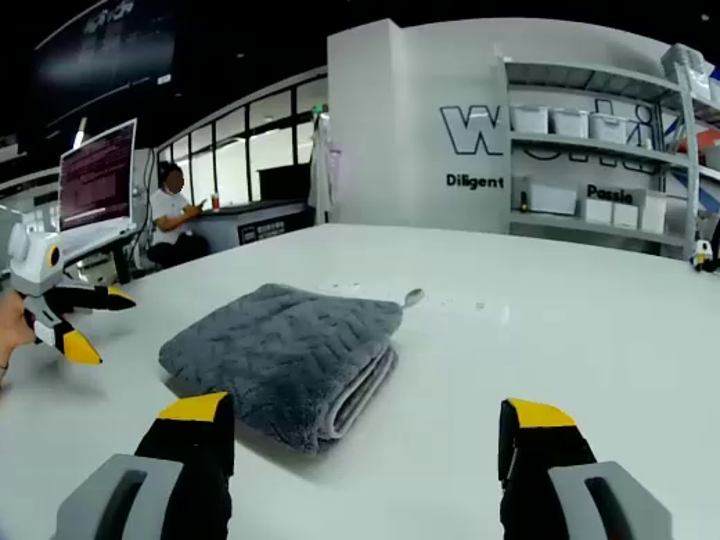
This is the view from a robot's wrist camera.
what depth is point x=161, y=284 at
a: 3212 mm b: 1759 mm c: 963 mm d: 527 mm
d
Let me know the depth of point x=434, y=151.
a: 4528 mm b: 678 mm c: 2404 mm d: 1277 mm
c
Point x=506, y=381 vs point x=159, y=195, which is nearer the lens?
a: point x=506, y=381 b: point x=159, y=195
a
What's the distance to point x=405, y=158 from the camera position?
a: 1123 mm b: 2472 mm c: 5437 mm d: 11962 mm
b
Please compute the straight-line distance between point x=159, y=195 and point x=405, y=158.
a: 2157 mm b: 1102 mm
a
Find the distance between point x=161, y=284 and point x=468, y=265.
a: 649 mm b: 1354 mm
a
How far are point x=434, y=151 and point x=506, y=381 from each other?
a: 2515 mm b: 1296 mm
a
